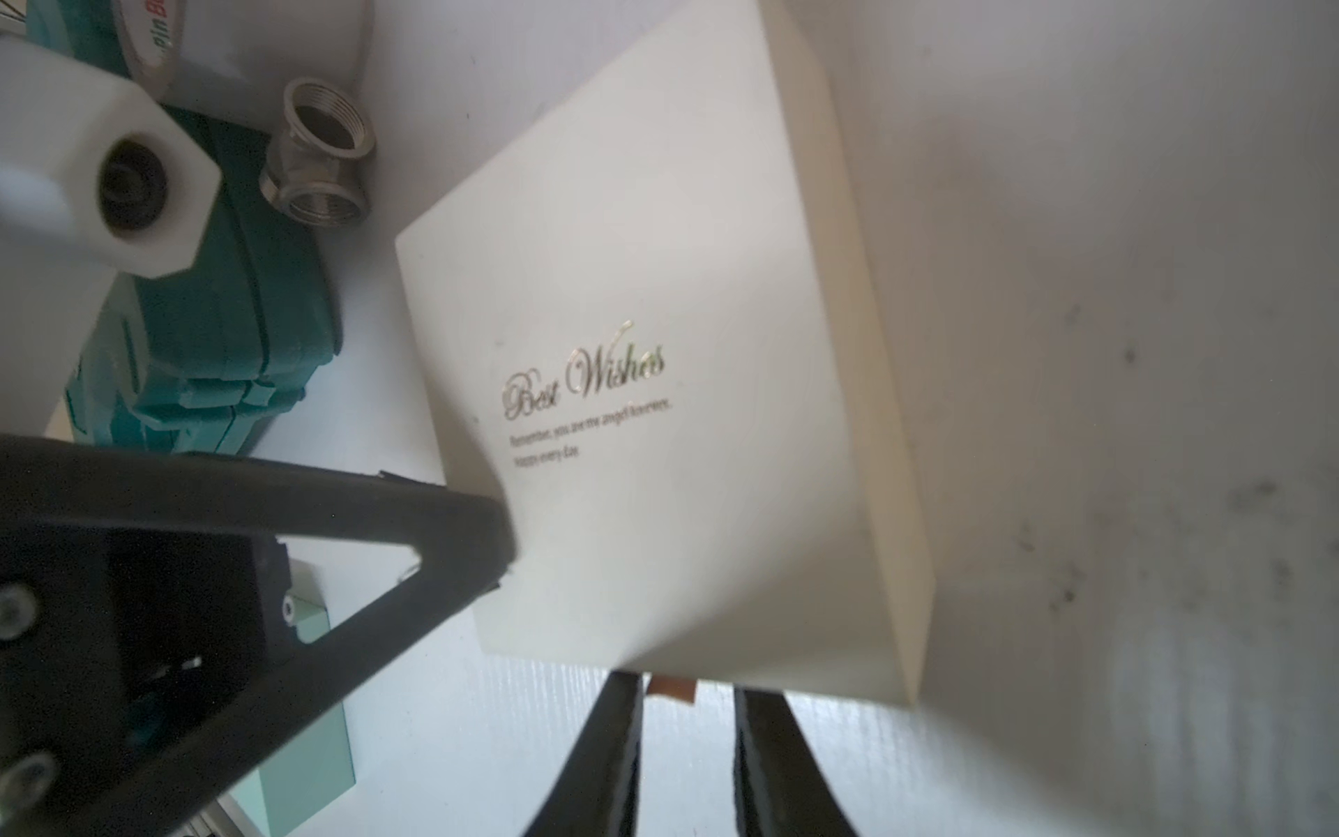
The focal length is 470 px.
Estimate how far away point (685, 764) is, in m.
0.12
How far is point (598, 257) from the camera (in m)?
0.08
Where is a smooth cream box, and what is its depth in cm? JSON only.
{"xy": [644, 306], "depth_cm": 7.4}
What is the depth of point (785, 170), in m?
0.06
